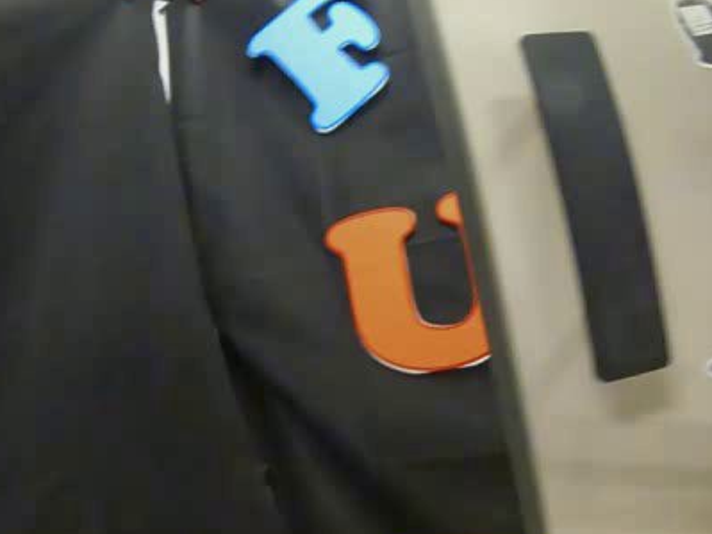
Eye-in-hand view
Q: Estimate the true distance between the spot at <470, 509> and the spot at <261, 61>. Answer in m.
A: roughly 0.904 m
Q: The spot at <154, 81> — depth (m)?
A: roughly 0.962 m
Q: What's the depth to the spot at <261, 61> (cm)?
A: roughly 94.3 cm
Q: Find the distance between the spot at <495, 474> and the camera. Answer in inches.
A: roughly 29.3 in
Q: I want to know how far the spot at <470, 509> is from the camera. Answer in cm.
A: roughly 76.4 cm
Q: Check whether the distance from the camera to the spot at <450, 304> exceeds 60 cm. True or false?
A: true
